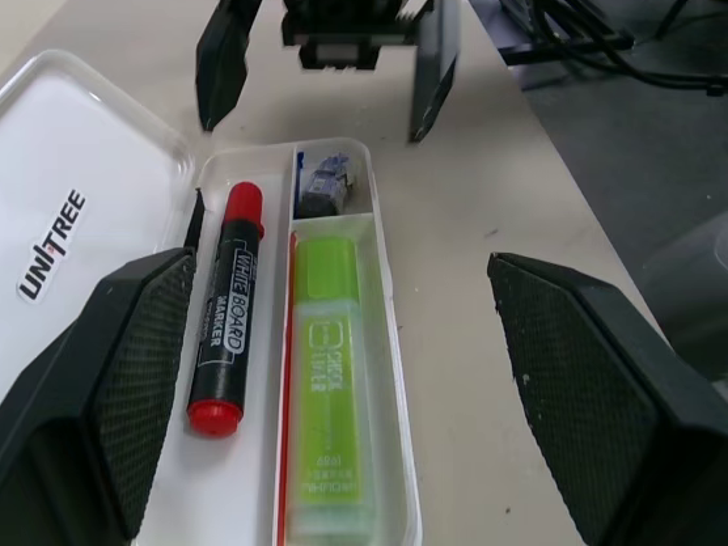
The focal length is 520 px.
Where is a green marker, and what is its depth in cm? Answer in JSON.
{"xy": [330, 468], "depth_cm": 16.1}
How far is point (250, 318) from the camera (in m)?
0.207
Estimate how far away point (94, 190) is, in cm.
21.5
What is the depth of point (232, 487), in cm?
16.9
